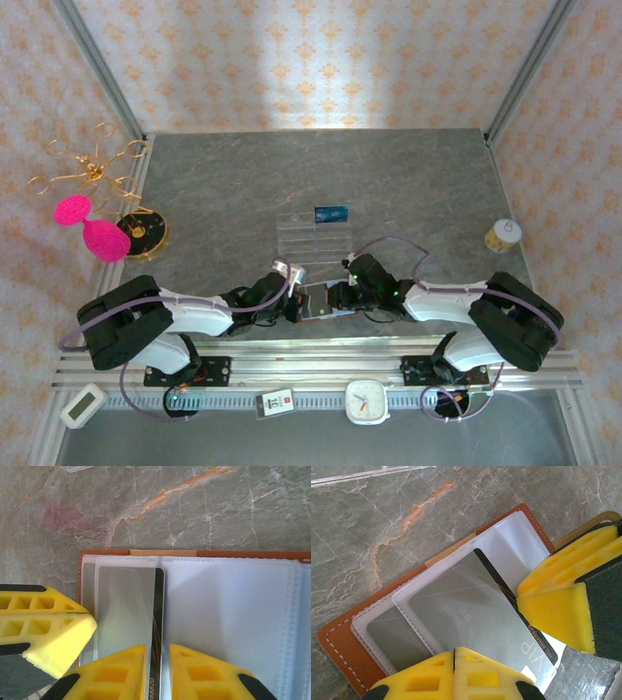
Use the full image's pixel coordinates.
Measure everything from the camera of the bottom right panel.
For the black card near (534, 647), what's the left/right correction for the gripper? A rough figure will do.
right: 5cm
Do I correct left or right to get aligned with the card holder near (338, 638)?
left
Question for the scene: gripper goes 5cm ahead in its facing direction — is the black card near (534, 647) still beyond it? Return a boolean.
false
